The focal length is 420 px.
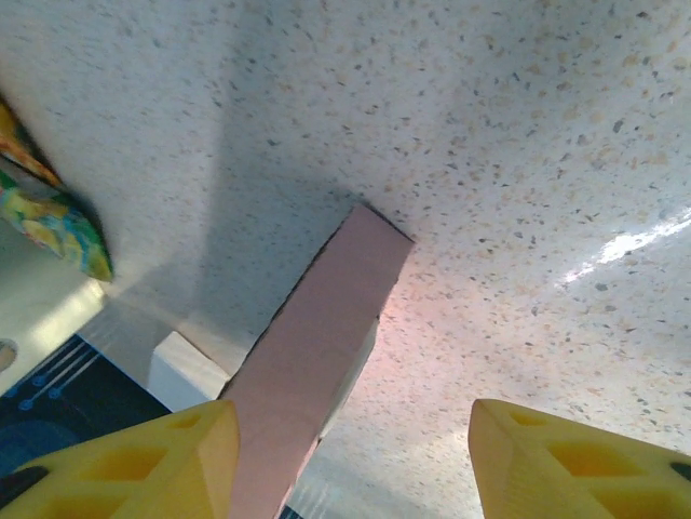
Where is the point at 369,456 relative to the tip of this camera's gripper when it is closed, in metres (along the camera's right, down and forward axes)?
(0.019, 0.138, 0.285)

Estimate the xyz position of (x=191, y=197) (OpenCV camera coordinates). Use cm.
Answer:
(-9.4, -4.0, 25.4)

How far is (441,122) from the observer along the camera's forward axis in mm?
141

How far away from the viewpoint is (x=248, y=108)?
183mm

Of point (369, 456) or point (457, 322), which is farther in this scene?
point (369, 456)

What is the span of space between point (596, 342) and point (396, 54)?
0.132 metres

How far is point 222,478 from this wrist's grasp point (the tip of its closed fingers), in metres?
0.029

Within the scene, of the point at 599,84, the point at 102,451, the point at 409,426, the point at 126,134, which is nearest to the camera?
the point at 102,451

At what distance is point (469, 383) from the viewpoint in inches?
8.98

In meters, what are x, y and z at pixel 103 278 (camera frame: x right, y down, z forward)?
(-0.247, 0.015, 0.425)

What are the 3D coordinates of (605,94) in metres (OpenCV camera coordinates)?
(0.069, -0.045, 0.112)

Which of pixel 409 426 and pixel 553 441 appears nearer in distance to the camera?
pixel 553 441

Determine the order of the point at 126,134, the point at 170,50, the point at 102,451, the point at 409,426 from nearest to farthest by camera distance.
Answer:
1. the point at 102,451
2. the point at 170,50
3. the point at 126,134
4. the point at 409,426

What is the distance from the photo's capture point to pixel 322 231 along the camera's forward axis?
0.690ft

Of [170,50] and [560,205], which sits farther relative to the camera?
[170,50]

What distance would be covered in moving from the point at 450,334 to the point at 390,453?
7.28 inches

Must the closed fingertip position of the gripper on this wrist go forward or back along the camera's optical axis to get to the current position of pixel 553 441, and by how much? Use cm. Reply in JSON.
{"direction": "back", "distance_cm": 2.3}

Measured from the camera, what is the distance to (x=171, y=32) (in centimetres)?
17.8

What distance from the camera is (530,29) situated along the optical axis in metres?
0.111

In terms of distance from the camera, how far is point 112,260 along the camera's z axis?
1.316 feet

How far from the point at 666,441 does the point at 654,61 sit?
160 mm

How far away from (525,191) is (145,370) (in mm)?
663

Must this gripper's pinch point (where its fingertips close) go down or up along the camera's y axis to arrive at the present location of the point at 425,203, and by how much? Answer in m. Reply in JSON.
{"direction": "up", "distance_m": 0.058}

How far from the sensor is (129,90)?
0.718 feet

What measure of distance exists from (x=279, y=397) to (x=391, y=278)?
64 millimetres

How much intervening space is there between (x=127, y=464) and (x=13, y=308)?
1.398 feet

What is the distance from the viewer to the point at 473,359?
0.213 metres
